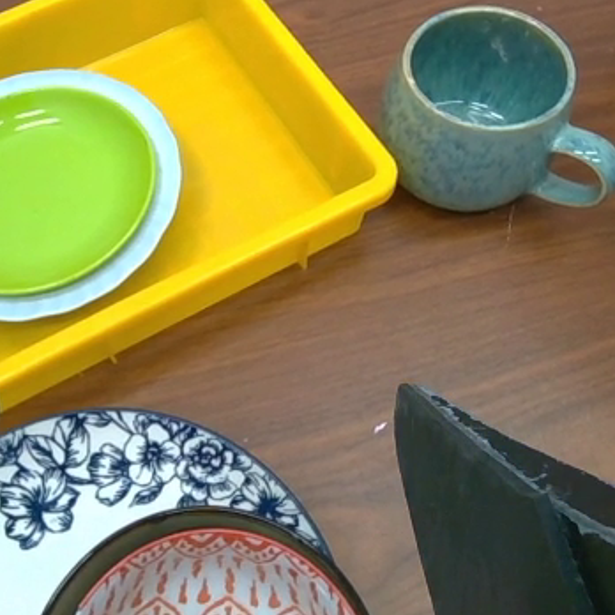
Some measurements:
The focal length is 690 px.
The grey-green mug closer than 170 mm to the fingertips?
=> nope
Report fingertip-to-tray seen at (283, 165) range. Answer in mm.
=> 326
